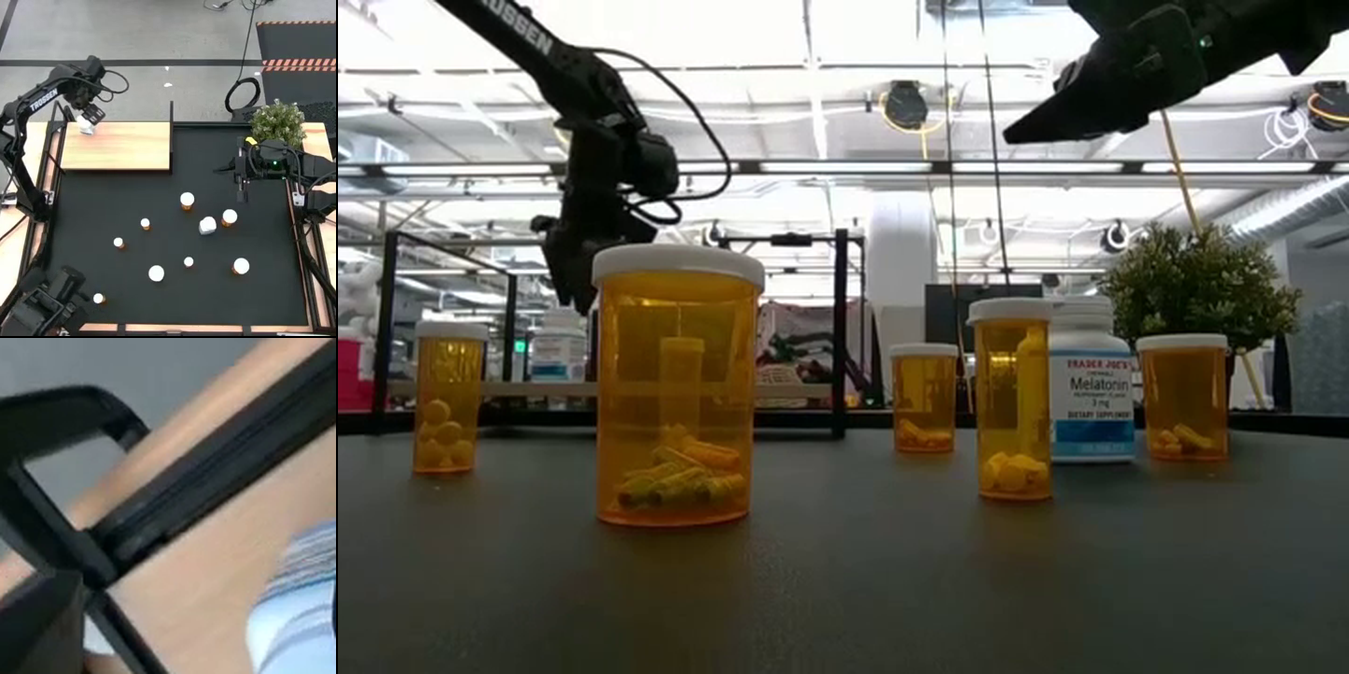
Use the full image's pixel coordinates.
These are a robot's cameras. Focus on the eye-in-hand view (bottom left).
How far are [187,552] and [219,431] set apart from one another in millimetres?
44

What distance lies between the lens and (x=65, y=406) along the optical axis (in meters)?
0.30

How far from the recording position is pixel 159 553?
0.21 meters

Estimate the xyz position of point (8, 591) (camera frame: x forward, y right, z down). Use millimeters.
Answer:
(277, -73, 39)

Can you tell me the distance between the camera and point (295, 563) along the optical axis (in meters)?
0.15

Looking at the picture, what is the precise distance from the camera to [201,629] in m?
0.21

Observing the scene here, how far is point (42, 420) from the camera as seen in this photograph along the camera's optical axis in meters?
0.28

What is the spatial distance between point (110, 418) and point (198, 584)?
14.1cm

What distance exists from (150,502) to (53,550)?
39 mm

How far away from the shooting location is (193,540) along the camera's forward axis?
7.95 inches

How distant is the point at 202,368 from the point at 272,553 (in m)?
0.93

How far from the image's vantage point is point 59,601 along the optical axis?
9.2cm

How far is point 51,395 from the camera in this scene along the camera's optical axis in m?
0.30

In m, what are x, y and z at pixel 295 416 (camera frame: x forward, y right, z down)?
(0.196, 0.040, -0.029)

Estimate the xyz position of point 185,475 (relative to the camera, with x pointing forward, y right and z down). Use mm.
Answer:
(217, 6, -11)

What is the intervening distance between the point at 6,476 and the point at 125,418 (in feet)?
0.34

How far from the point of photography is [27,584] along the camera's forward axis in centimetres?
26.1
